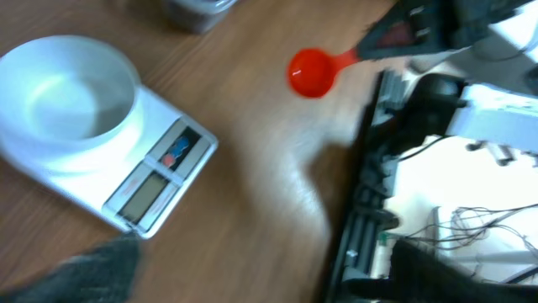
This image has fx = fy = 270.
<question>If you push the display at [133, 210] sideways from its right side, as seen from the camera, does it move away from the gripper or toward the gripper? Format: JSON</question>
<answer>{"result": "away from the gripper"}</answer>
<question>Suppose the scale at [150, 161] and a cup placed at the exact middle of the image trade positions. Which way does the scale at [150, 161] travel, right or left? Format: JSON</question>
<answer>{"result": "right"}</answer>
<question>To drag the display toward the centre of the photo, which way should it be pulled, left or right? Format: JSON</question>
<answer>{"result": "right"}</answer>
